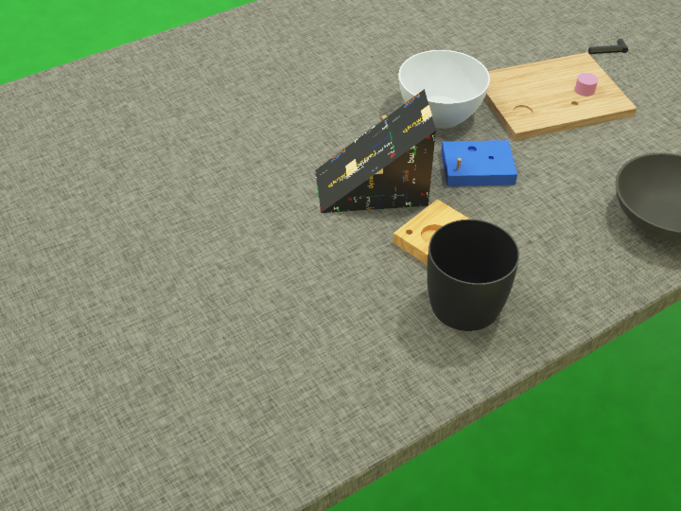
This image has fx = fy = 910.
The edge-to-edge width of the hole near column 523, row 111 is 2.5 cm.
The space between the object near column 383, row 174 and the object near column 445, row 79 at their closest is 4.7 cm.
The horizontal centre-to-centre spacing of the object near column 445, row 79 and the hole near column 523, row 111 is 10.5 cm.
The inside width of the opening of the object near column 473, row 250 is 8.6 cm.
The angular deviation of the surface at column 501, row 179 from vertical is 3 degrees.
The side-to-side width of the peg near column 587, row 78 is 2.6 cm.
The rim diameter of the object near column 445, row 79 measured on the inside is 11.0 cm.
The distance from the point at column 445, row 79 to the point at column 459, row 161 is 17.4 cm.
